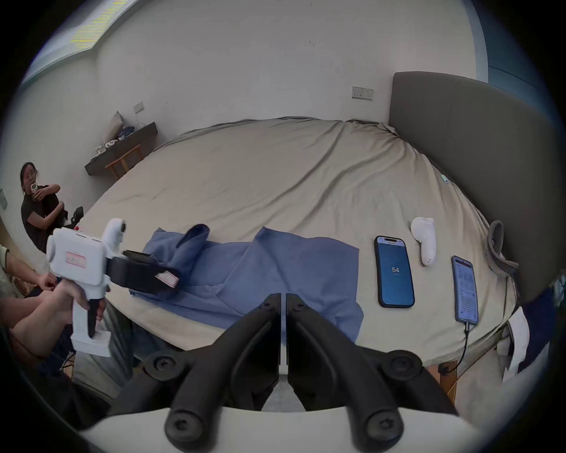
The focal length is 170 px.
- depth from camera for point x=392, y=133
- The camera is 94.0 centimetres from point x=392, y=133.
- depth of point x=405, y=260
- Maybe 27.2 centimetres.
- Work out how far point x=216, y=276 is from the camera's viewpoint.
- 26.4 centimetres or so.
- How far does the camera sit from point x=139, y=229?
- Depth: 39.4 centimetres.
- How much distance separates the camera from point x=402, y=162?
- About 58.0 centimetres.
- How far apart, point to point, are point x=216, y=276 and point x=402, y=162?
- Looks like 79.9 centimetres.
